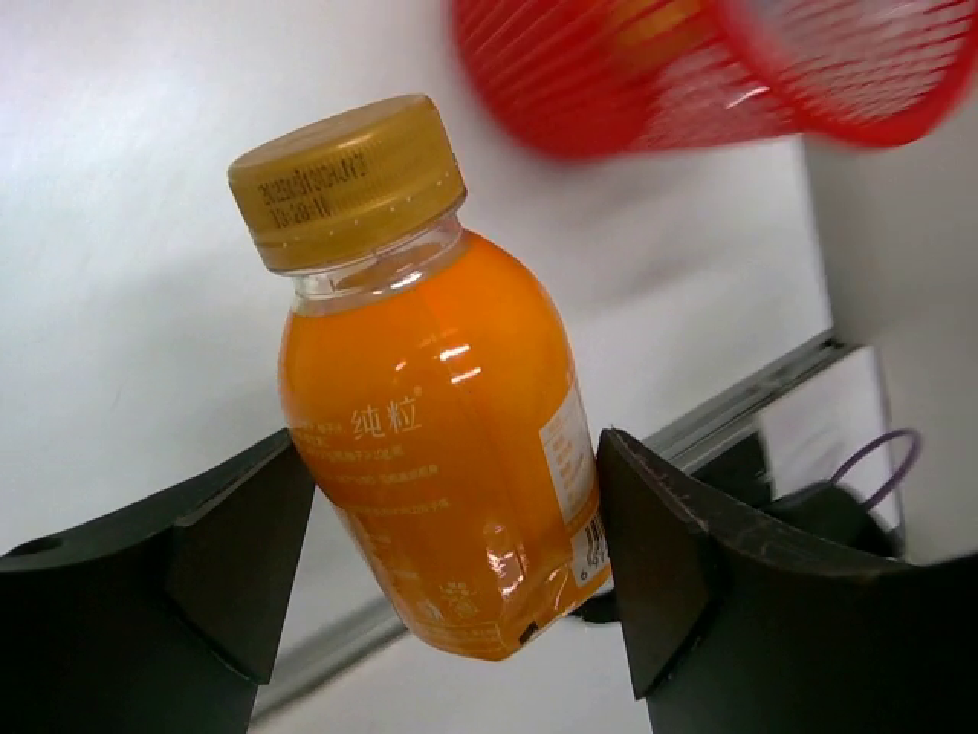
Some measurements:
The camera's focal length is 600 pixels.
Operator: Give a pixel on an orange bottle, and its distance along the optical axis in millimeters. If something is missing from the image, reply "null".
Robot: (430, 444), 102mm
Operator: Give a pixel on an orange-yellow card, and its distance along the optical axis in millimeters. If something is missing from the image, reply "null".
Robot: null
